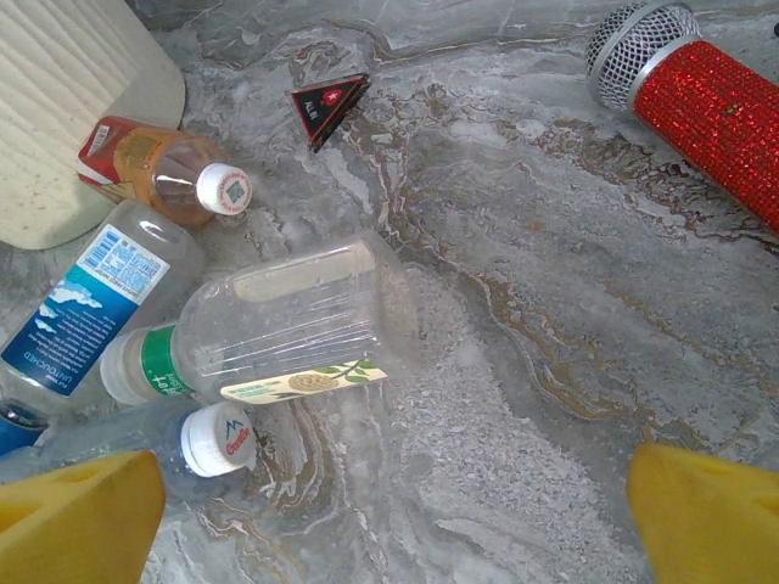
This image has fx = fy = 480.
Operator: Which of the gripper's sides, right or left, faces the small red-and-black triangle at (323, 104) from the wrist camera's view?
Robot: left
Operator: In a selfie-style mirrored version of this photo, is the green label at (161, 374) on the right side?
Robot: yes
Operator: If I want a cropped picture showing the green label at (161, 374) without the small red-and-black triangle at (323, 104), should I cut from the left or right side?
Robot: right
